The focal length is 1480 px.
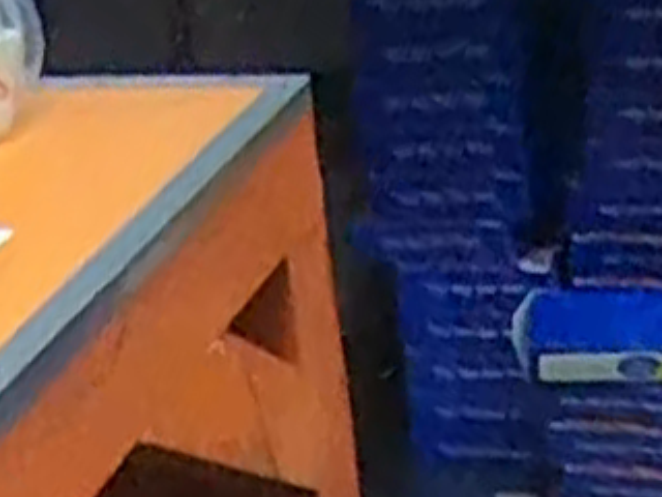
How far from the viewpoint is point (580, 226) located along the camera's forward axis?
1.664m

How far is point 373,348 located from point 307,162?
1.049 meters

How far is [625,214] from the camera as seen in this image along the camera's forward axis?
64.05 inches

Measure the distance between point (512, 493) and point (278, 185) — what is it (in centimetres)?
104.3

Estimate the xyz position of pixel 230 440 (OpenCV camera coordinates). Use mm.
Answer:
(-46, 87, 668)

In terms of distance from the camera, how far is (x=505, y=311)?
169.3cm

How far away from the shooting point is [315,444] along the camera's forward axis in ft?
2.510

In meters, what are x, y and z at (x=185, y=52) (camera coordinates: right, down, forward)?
(-0.172, -0.229, 1.763)

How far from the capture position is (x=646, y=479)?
163.1cm

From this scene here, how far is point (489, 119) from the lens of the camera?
5.323ft

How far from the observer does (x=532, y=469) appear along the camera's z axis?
170.2 centimetres

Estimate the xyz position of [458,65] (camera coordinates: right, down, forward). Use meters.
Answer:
(0.134, -0.192, 1.585)

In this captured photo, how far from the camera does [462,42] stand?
1544 millimetres

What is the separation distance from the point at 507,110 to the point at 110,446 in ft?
3.634

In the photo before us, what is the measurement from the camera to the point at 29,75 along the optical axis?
2.365ft
